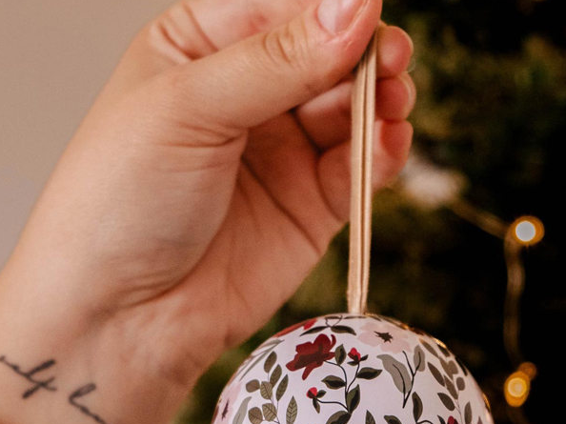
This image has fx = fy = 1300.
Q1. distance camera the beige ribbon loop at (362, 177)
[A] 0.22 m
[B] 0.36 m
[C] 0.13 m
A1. B

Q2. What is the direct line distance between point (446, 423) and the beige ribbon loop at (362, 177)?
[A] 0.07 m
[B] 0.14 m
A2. A

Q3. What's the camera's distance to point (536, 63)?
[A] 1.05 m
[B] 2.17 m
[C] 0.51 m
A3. C

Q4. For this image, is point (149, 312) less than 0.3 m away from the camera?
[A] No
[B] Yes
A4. A

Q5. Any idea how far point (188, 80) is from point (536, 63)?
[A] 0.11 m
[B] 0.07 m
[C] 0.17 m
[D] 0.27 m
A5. C

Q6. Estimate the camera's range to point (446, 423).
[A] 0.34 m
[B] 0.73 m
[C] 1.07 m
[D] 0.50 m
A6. A

